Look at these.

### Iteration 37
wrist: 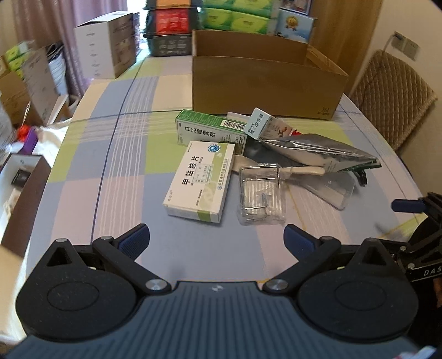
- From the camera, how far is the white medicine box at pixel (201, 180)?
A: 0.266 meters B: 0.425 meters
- A

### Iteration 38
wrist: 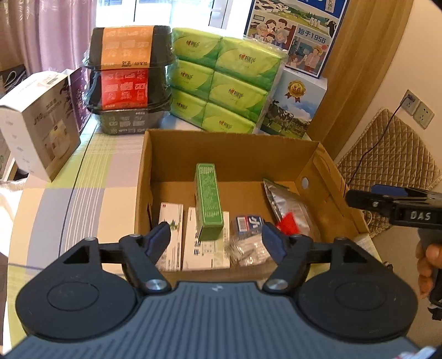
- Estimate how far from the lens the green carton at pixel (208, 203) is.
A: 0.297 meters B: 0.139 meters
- A
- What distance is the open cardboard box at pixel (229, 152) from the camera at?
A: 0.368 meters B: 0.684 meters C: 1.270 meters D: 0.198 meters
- A
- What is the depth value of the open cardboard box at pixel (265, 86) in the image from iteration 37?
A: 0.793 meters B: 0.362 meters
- B
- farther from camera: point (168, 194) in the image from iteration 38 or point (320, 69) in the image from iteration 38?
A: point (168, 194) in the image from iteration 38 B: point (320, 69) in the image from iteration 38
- B
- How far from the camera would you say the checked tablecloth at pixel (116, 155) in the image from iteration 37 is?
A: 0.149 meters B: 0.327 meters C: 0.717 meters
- B
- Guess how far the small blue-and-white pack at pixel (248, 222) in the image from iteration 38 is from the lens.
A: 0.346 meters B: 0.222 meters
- A
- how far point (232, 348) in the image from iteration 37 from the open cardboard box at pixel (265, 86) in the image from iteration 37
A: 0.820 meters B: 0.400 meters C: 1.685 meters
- B
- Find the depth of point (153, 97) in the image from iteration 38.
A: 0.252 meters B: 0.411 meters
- B
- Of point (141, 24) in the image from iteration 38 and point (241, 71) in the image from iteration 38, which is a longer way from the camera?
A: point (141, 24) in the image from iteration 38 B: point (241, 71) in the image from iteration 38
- B
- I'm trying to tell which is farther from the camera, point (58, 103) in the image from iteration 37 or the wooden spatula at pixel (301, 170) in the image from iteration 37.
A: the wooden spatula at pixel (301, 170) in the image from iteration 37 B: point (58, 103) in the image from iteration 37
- B
